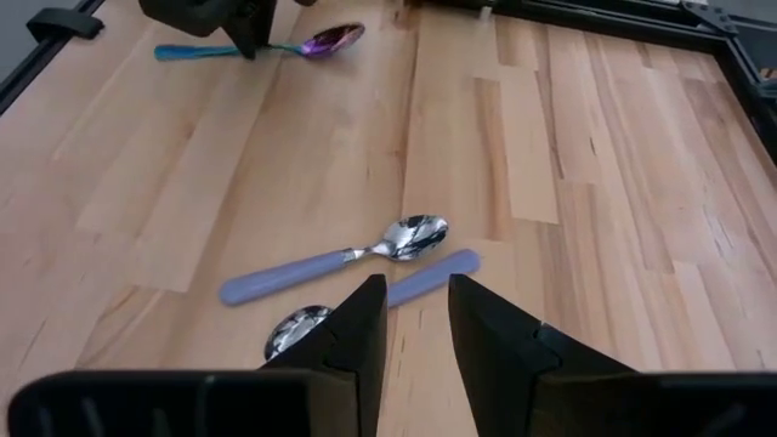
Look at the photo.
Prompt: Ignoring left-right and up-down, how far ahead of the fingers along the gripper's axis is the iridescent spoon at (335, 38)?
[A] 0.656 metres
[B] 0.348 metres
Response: B

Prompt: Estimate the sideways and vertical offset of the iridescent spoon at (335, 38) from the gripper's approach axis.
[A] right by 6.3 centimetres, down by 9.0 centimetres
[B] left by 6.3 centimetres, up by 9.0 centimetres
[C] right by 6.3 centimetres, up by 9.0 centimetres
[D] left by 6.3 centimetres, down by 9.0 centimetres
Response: B

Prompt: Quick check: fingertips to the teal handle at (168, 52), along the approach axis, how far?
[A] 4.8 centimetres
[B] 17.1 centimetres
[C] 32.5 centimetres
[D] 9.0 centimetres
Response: C

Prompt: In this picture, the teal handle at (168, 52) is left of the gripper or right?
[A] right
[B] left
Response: B

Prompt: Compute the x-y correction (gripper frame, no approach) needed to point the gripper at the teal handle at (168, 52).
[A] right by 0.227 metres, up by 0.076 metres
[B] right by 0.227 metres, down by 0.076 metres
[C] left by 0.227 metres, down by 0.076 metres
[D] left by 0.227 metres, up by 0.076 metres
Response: D

